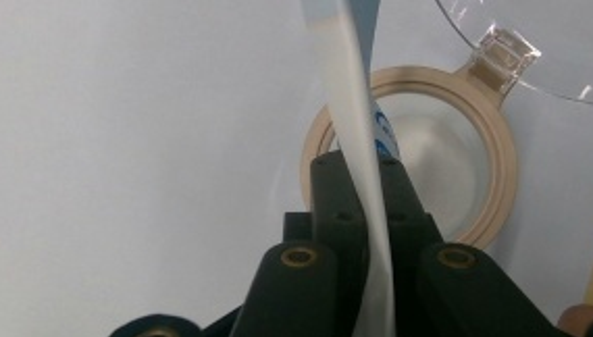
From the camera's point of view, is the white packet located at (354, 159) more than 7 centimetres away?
yes
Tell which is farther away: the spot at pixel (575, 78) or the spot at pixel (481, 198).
the spot at pixel (481, 198)
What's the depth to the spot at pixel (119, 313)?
28.6 centimetres
